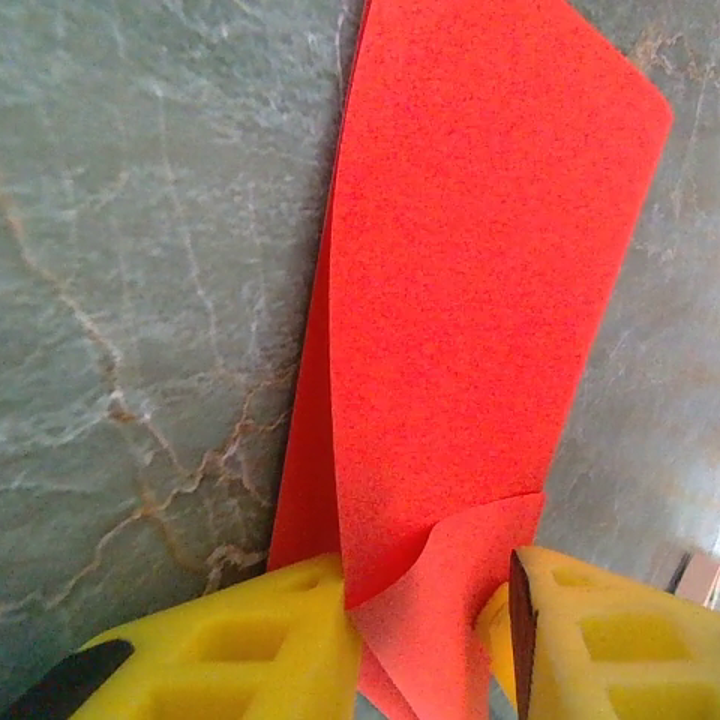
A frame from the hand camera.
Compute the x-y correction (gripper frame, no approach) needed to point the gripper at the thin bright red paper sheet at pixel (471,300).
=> You'd move 5 mm right and 35 mm up.
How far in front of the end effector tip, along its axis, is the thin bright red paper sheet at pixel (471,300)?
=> I'd say 32 mm.
